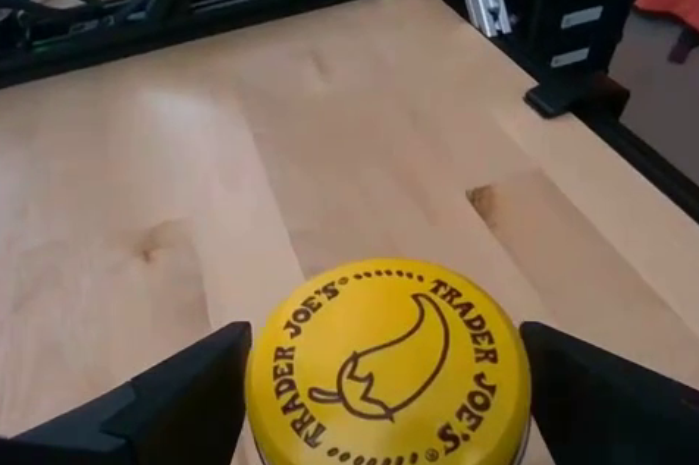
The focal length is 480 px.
Compute the distance from the fingertips to the carried yellow-lidded jar.
1.4 inches
